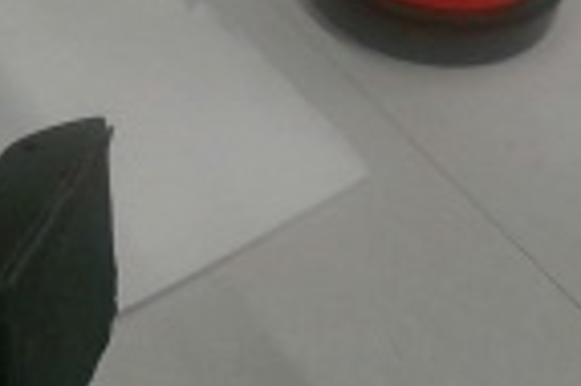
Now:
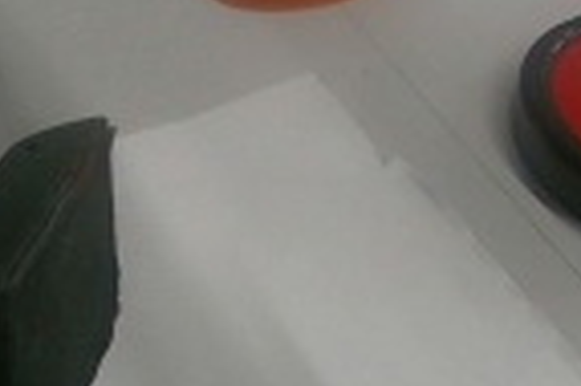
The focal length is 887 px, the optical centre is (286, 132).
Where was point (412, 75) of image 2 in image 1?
out of view
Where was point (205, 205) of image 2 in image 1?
[31, 45]
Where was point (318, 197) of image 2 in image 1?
[132, 34]
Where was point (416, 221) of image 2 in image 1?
[215, 47]
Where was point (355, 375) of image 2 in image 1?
[155, 160]
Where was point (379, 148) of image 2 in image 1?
out of view
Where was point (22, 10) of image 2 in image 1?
out of view
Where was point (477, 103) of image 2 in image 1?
out of view
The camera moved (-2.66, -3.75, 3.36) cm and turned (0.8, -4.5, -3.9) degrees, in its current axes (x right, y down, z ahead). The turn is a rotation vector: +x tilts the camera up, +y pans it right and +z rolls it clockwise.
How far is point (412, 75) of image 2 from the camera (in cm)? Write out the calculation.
In image 1: out of view, so can't triangulate
Estimated depth ≈ 21.8 cm
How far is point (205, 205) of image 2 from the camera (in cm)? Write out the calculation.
In image 1: (31, 45)
Lens distortion: small
Corrected for the turn = (31, 45) rotated by (-0.8, 4.5, 3.9) degrees = (111, 45)
Shift in y = 45 - 205 = -160 px
Pixels from centre = 45 - 132 = -87 px
Depth = (focal length × move down - pixels from centre × move ahead) / shift = (887 × (-3.75) - (-87) × 3.36) / (-160) = (-3326.25 - (-292.32)) / (-160) = -3033.93 / (-160) = 19.0 cm
